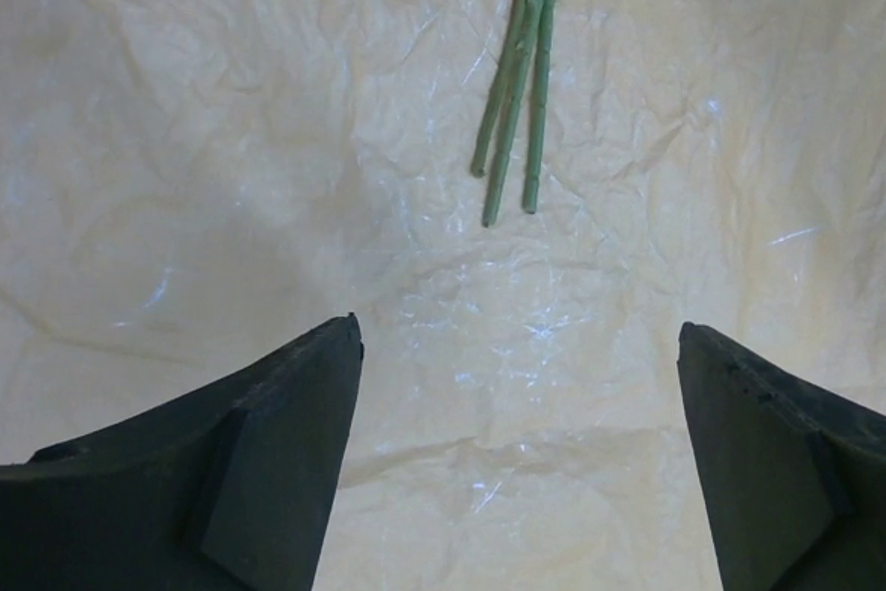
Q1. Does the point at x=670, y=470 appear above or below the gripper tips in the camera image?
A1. below

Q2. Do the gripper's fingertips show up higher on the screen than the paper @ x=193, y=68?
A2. no

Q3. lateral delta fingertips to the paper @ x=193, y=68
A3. left 4.3 inches

